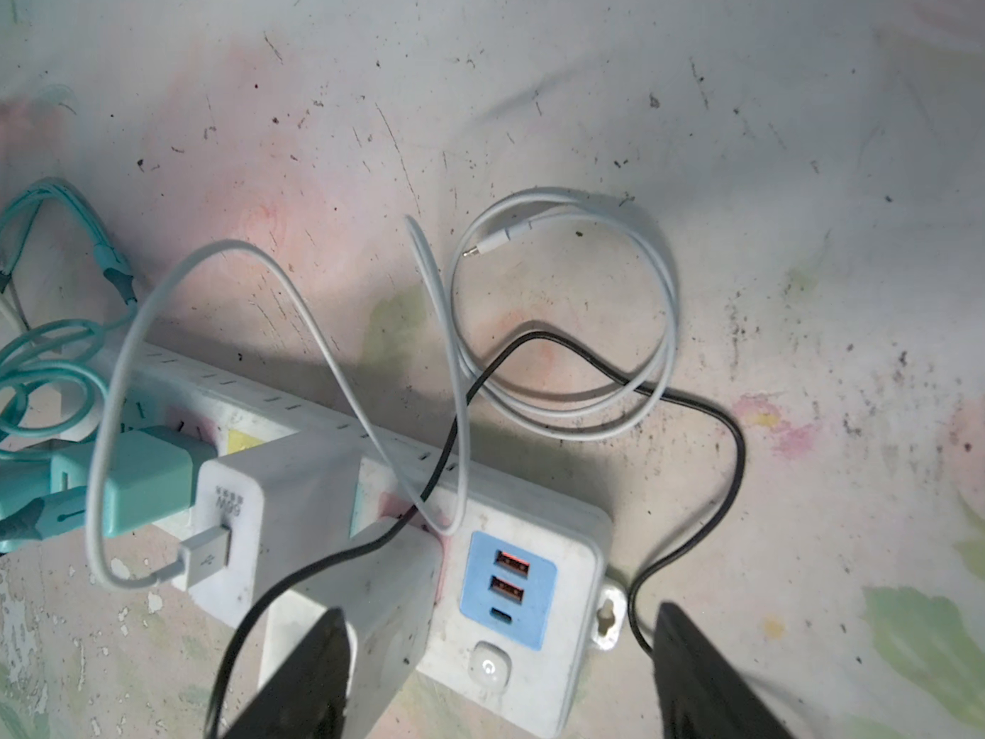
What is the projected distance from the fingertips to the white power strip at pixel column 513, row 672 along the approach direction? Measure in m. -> Along the gripper's pointing direction, the white power strip at pixel column 513, row 672 lies ahead of the fingertips by 0.044 m.
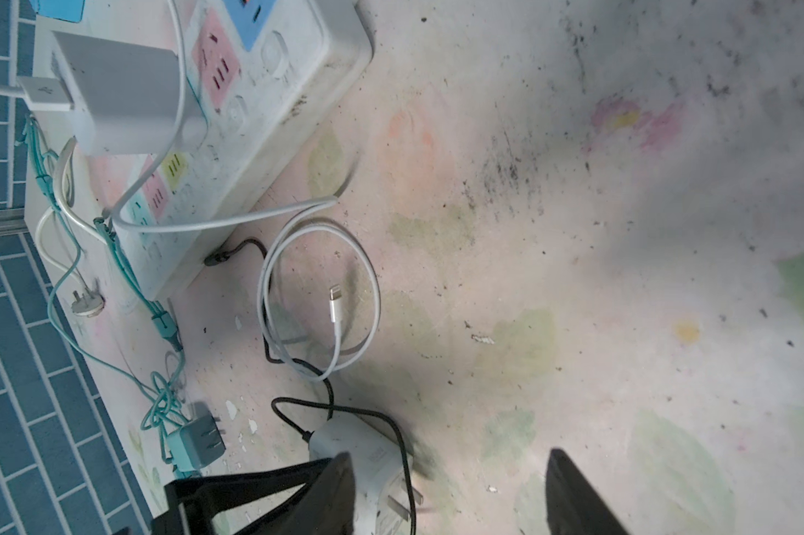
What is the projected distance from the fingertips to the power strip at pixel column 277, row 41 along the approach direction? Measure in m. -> Along the gripper's pointing direction, the power strip at pixel column 277, row 41 lies ahead of the fingertips by 0.122 m.
